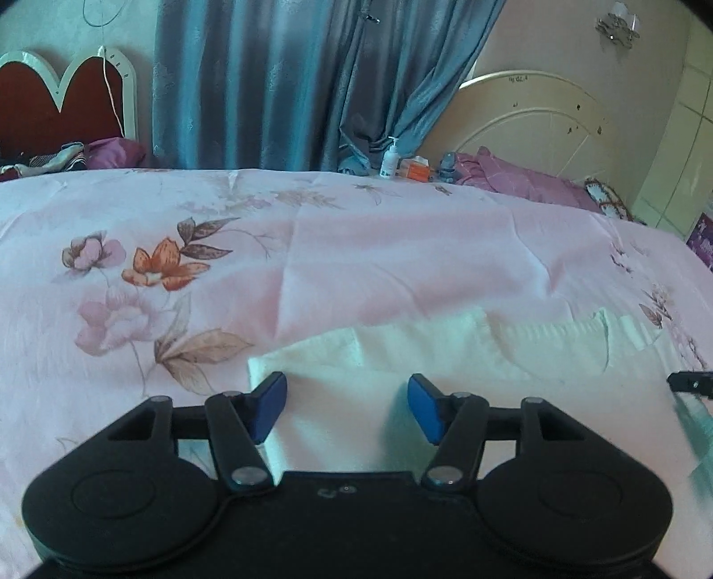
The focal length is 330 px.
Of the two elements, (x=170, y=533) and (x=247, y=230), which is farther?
(x=247, y=230)

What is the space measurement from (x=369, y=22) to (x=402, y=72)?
0.896 feet

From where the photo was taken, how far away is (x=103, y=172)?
31.0 centimetres

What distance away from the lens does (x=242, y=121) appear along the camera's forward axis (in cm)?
115.7

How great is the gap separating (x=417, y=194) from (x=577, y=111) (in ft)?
6.088

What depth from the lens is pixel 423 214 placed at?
0.304 meters

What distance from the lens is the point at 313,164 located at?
1326mm

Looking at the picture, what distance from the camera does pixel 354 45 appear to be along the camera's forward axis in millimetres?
1002

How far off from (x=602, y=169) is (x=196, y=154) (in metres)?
2.405

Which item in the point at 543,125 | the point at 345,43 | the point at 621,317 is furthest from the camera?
the point at 543,125

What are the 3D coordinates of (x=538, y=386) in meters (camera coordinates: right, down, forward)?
(0.121, 0.054, 0.181)

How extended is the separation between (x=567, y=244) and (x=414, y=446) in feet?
1.144

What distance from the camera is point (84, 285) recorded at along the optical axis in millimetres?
159

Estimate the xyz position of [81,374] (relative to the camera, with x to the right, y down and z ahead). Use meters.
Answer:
(-0.136, 0.037, 0.125)

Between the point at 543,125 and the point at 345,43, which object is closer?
the point at 345,43

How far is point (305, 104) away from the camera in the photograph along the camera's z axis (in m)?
1.144

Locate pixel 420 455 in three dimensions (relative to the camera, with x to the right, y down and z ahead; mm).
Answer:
(32, 69, 135)

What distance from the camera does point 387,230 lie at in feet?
0.886

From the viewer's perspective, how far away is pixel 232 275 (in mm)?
195

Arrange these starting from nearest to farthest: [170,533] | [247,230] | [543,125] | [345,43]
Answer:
[170,533]
[247,230]
[345,43]
[543,125]

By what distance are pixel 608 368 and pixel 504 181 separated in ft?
4.608

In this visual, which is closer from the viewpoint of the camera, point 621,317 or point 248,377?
point 248,377

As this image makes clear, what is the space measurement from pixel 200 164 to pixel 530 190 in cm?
149.2
